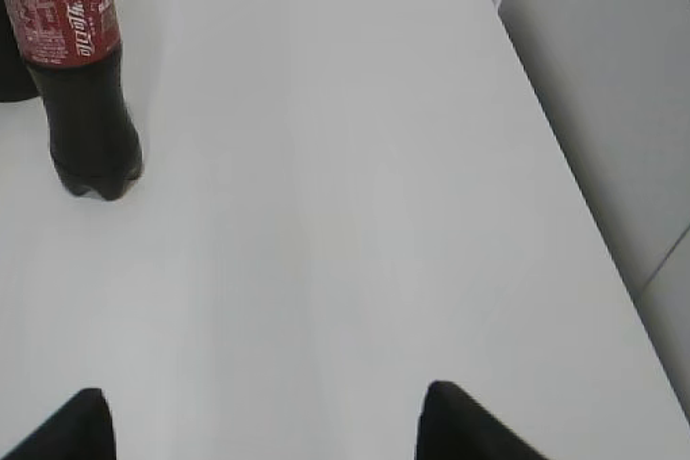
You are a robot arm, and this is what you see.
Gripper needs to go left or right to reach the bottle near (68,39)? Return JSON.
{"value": "left"}

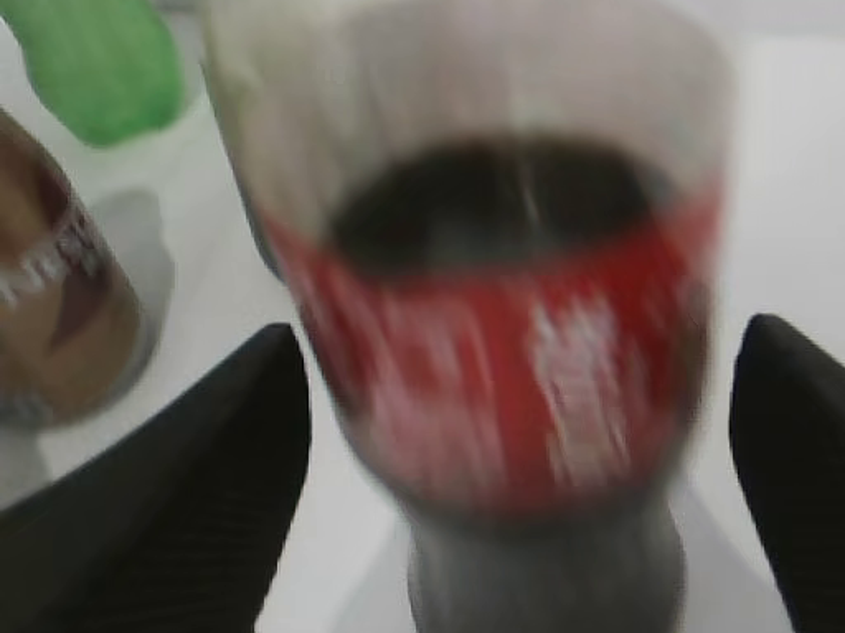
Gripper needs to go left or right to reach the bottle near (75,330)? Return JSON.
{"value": "left"}

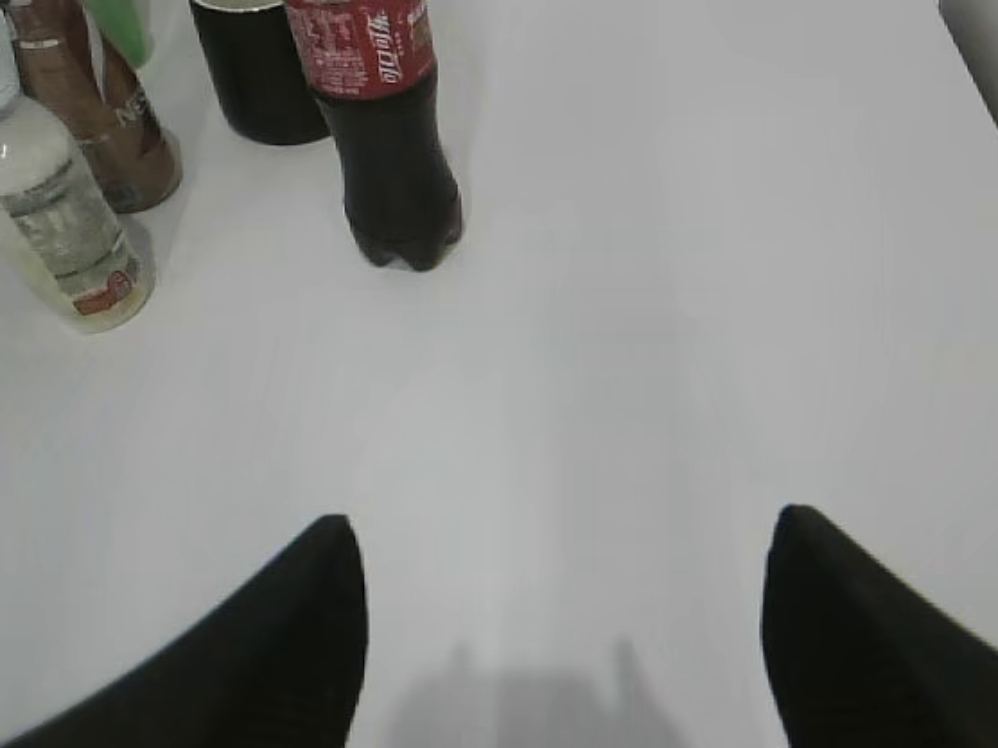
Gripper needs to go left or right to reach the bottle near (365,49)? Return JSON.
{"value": "left"}

